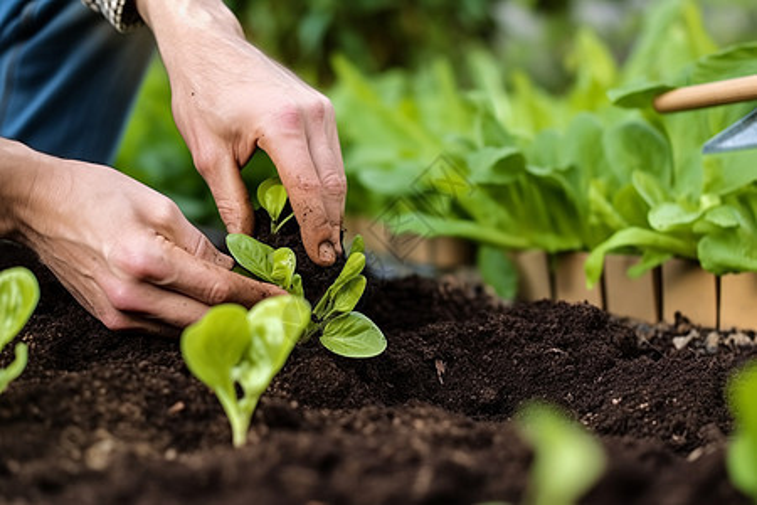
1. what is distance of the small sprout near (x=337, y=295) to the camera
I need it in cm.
75.0 centimetres
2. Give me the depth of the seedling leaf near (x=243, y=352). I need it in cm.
62.3 centimetres
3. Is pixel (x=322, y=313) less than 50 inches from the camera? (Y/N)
Y
